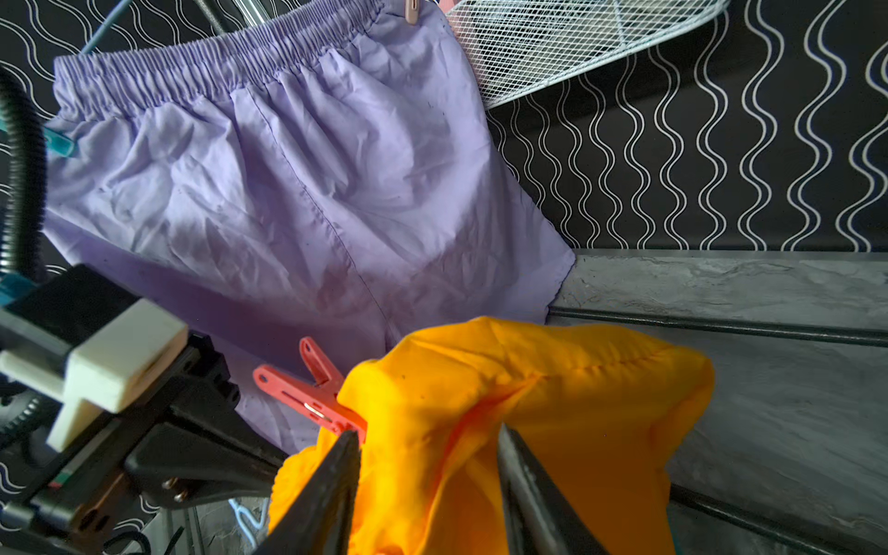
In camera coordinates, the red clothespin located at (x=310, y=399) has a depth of 14.2 cm.
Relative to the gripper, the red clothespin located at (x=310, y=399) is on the left.
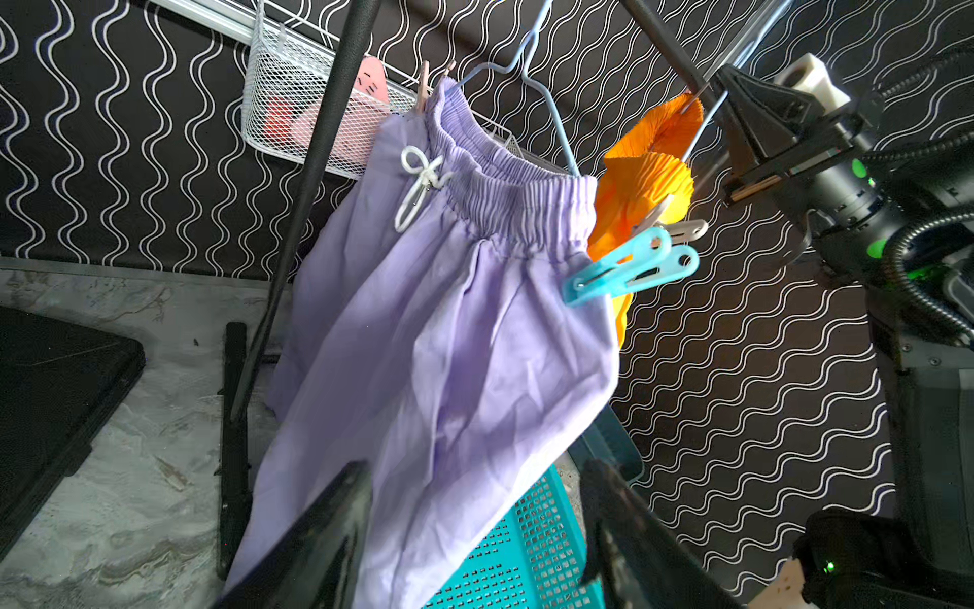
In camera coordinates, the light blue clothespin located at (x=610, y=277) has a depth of 19.9 cm.
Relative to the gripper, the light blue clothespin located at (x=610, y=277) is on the right.
